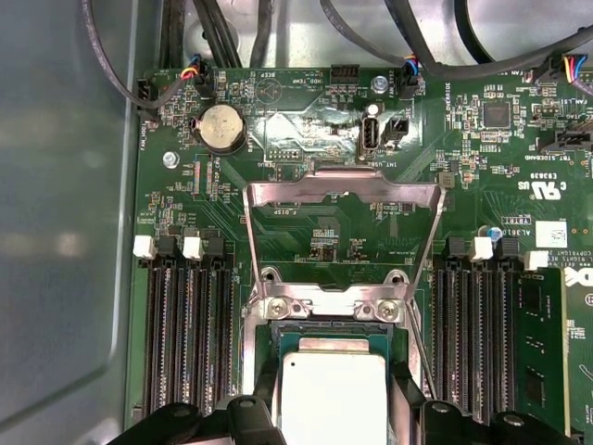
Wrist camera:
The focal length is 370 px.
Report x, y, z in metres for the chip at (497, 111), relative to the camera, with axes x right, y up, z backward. (0.091, 0.053, -0.163)
